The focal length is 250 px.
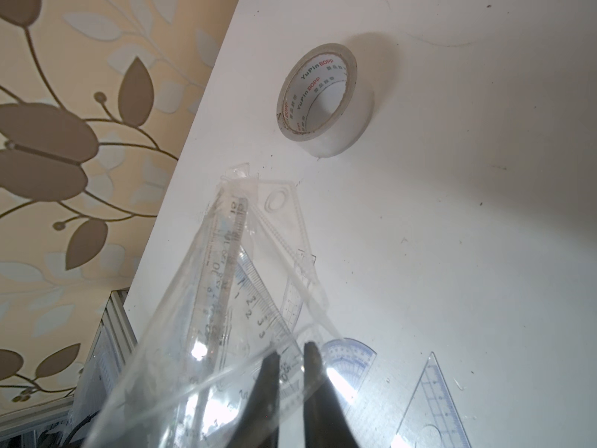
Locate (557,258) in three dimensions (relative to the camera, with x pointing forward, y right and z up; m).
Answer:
(0.174, 0.169, -0.021)

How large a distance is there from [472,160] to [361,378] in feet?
0.65

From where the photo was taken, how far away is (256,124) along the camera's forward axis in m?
0.37

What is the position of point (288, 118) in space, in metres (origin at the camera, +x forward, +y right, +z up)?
(0.281, -0.011, 0.111)

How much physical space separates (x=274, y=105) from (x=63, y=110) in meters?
0.36

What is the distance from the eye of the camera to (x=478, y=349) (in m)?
0.19

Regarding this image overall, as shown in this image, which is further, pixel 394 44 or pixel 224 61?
pixel 224 61

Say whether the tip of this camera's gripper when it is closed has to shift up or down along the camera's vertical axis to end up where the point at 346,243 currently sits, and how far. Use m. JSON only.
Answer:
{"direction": "up", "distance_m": 0.030}

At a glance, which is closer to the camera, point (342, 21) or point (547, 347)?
point (547, 347)

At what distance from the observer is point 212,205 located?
0.40 m

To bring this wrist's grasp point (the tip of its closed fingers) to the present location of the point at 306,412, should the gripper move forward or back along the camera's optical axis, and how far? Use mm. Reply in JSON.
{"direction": "back", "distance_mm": 24}

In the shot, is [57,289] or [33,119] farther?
[57,289]

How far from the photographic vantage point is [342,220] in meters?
0.27

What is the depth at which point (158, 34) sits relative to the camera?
44.2cm

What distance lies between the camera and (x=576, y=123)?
0.18 metres

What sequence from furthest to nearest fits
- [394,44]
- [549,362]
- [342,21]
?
1. [342,21]
2. [394,44]
3. [549,362]

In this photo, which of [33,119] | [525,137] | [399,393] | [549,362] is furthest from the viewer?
[33,119]

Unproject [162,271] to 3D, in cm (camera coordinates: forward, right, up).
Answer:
(45.9, -25.7, -8.4)

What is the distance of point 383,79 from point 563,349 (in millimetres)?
246

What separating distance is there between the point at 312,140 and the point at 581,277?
214 mm

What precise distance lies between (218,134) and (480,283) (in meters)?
0.40

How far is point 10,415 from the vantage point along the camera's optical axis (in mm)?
526

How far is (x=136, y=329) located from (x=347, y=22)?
0.60 metres

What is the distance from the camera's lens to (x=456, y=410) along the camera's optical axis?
192 millimetres

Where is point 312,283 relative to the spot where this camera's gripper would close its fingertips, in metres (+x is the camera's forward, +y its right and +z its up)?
(0.178, 0.019, -0.011)

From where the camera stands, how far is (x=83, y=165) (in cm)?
43.8

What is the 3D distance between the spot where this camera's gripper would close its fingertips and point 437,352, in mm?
161
